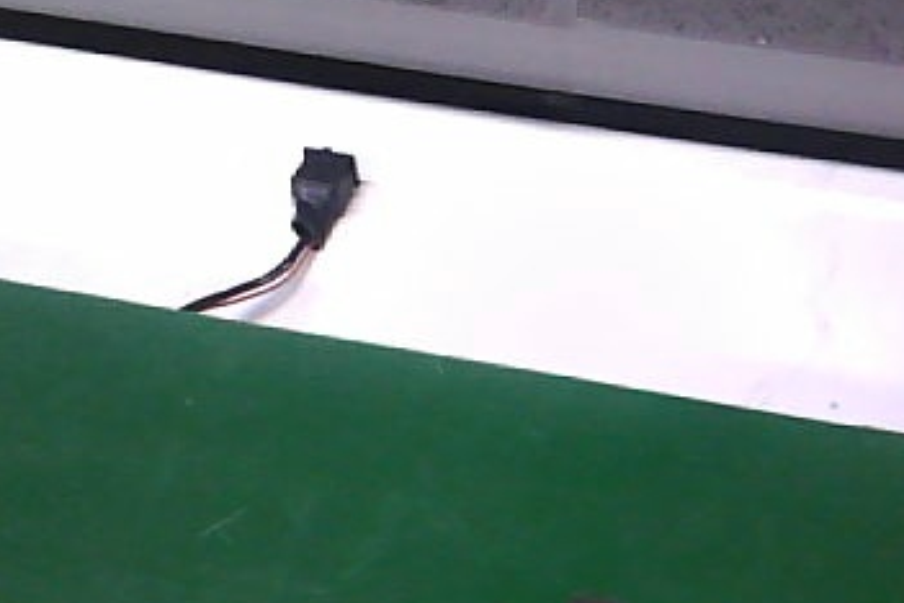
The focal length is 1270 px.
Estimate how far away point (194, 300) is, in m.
0.452
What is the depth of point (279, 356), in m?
0.349
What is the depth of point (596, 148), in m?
0.498
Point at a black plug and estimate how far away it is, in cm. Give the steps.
Location: (325, 181)
Edges: (299, 239), (338, 152)
Span in pixels = √((338 − 299)² + (239 − 152)²) = 95 px
Real span ≈ 3.7 cm
Depth = focal length × real span ÷ span in pixels = 1270 × 3.7 ÷ 95 = 49.5 cm
